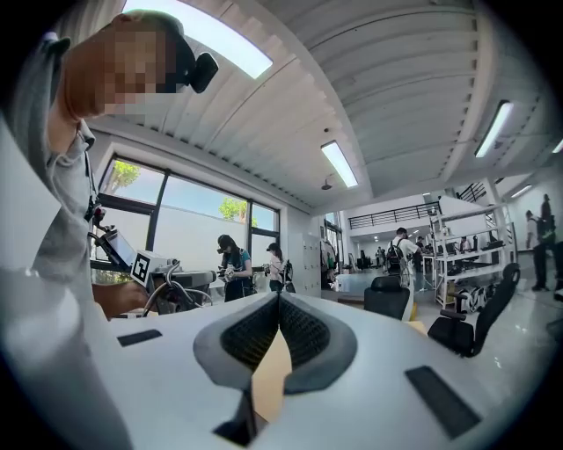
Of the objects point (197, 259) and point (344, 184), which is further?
point (344, 184)

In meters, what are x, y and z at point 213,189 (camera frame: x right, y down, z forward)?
(-1.243, -0.703, 2.266)

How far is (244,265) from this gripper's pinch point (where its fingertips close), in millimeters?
1768

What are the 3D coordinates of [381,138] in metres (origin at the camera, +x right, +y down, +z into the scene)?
(1.475, -1.304, 1.458)

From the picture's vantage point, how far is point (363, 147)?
5.557 feet

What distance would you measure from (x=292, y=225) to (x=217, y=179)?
2075 millimetres

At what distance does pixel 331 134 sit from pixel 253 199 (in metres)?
1.960

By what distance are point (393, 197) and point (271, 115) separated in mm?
3331

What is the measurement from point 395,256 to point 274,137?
8.189 feet

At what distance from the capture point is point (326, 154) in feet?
4.910

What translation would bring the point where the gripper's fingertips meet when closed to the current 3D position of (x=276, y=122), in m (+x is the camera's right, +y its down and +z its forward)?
(-0.041, -1.368, 1.311)

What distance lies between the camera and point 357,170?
7.495ft

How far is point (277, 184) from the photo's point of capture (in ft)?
9.511

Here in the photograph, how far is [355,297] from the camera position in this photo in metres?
2.699

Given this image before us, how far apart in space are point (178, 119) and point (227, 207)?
1665mm

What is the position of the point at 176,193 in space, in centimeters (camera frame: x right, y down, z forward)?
(-165.6, -53.5, 177.3)

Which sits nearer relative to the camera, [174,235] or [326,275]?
[174,235]

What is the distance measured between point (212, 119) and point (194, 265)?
83.21 inches

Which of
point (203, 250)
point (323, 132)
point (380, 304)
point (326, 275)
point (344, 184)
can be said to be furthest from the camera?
point (326, 275)

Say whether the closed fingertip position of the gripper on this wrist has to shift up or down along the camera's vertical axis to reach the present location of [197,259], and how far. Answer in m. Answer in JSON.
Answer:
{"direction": "down", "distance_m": 0.470}

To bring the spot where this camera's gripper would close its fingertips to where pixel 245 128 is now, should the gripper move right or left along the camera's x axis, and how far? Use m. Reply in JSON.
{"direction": "left", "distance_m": 0.449}

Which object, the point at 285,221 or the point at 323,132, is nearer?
the point at 323,132

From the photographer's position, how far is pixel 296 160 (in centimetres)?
213.0

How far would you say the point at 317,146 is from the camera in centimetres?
179.1

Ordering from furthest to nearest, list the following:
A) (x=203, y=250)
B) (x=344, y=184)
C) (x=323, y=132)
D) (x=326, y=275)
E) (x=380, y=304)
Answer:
(x=326, y=275) → (x=344, y=184) → (x=203, y=250) → (x=323, y=132) → (x=380, y=304)

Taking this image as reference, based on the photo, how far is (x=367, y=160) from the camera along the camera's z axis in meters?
1.970

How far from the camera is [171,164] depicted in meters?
1.577
